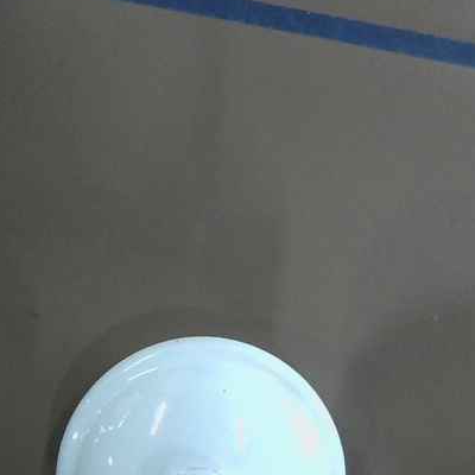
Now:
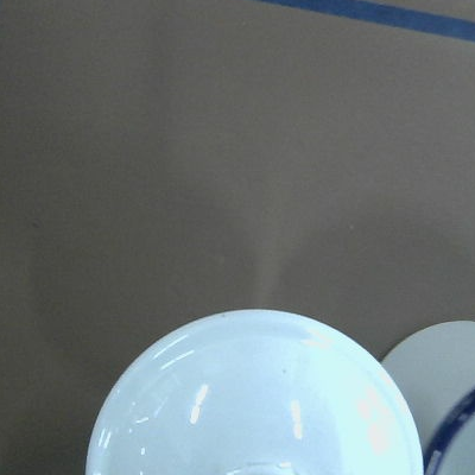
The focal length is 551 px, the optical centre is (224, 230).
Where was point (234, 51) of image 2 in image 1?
[284, 99]
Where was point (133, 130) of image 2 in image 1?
[158, 196]
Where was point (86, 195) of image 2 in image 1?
[98, 278]
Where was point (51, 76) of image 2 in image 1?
[56, 129]
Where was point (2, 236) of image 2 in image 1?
out of view
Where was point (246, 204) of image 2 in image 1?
[298, 289]
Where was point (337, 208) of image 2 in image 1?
[412, 294]
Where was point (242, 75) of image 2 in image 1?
[295, 129]
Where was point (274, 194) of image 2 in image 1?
[334, 276]
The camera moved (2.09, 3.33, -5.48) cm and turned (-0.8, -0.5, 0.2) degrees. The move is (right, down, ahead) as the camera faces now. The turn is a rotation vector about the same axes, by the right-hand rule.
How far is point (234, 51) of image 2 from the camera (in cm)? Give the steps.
Same point in image 1: (284, 99)
Lens distortion: small
Corrected for the turn = (284, 99) rotated by (0.8, 0.5, -0.2) degrees = (289, 90)
Shift in x = 289 - 234 = 55 px
Pixels from centre = 289 - 224 = 65 px
Depth = (focal length * move right - pixels from centre * move ahead) / shift = (551 * 2.09 - 65 * (-5.48)) / 55 = (1151.59 - (-356.2)) / 55 = 1507.79 / 55 = 27.4 cm
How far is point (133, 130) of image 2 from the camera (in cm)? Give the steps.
Same point in image 1: (158, 196)
Lens distortion: small
Corrected for the turn = (158, 196) rotated by (0.8, 0.5, -0.2) degrees = (163, 189)
Shift in y = 189 - 130 = 59 px
Pixels from centre = 189 - 230 = -41 px
Depth = (focal length * move down - pixels from centre * move ahead) / shift = (551 * 3.33 - (-41) * (-5.48)) / 59 = (1834.83 - 224.68) / 59 = 1610.15 / 59 = 27.3 cm
